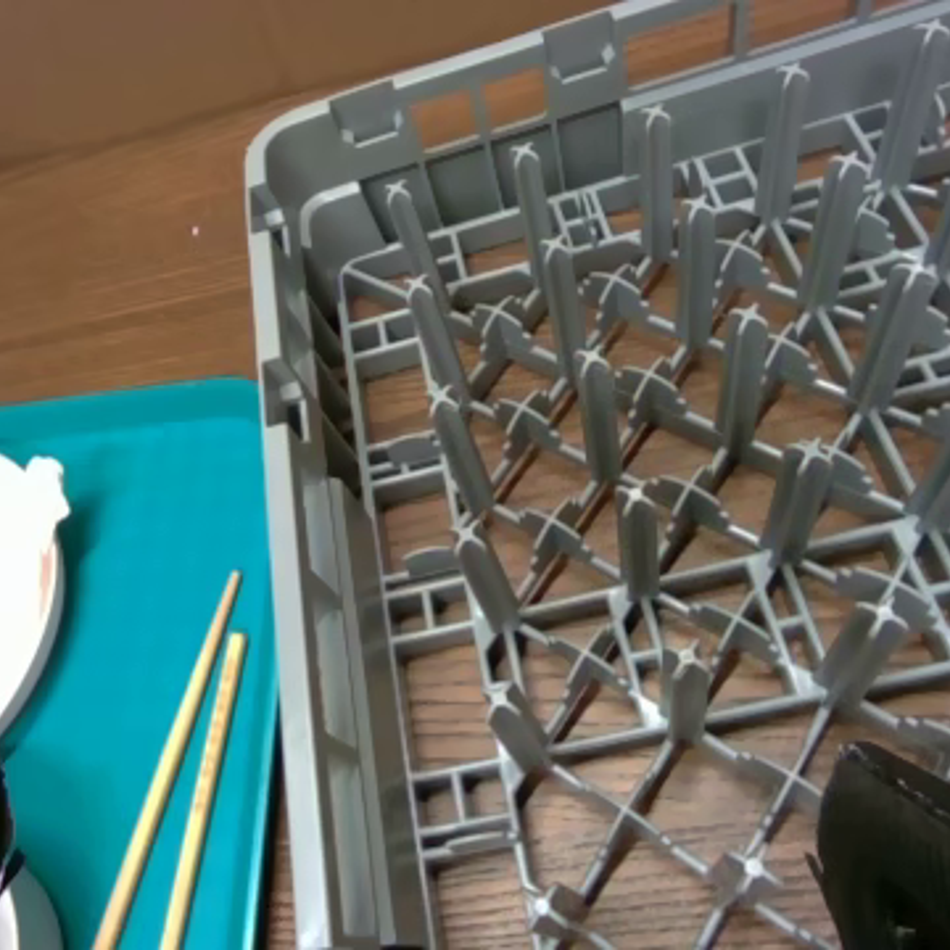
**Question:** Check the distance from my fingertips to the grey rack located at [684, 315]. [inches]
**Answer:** Distance is 11.7in.

